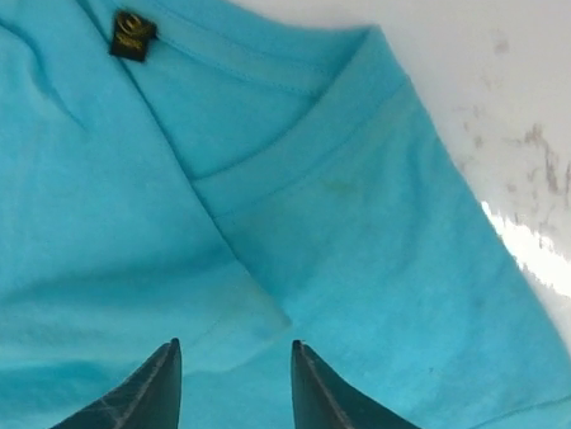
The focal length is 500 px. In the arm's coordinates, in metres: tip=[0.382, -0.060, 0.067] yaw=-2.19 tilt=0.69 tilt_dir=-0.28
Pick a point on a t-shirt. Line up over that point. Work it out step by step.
T-shirt: pixel (59, 206)
Where the gripper would land: (271, 309)
Offset right in the picture ≈ -0.091 m
Offset up in the picture ≈ 0.040 m
Picture right, in the arm's axes = (cos(yaw), sin(yaw)) = (cos(-2.19), sin(-2.19)) = (-0.580, -0.814)
Picture up, in the arm's axes = (-sin(yaw), cos(yaw)) = (0.814, -0.580)
Move = offset right · picture right + offset up · picture up = -0.091 · (-0.580, -0.814) + 0.040 · (0.814, -0.580) = (0.085, 0.051) m
Goal = tip + move = (0.382, -0.060) + (0.085, 0.051) = (0.467, -0.009) m
Length of the move = √(0.085² + 0.051²) = 0.099 m
Lined up to begin with (within 0.02 m)? 0.099 ≥ 0.02, so no
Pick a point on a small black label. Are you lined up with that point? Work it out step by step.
Small black label: pixel (132, 37)
Where the gripper would land: (271, 309)
Offset right in the picture ≈ -0.050 m
Offset up in the picture ≈ 0.102 m
Picture right, in the arm's axes = (cos(yaw), sin(yaw)) = (cos(-2.19), sin(-2.19)) = (-0.580, -0.814)
Picture up, in the arm's axes = (-sin(yaw), cos(yaw)) = (0.814, -0.580)
Move = offset right · picture right + offset up · picture up = -0.050 · (-0.580, -0.814) + 0.102 · (0.814, -0.580) = (0.112, -0.018) m
Goal = tip + move = (0.382, -0.060) + (0.112, -0.018) = (0.494, -0.078) m
Length of the move = √(0.112² + (-0.018)²) = 0.113 m
Lined up (within 0.02 m)? 0.113 ≥ 0.02, so no
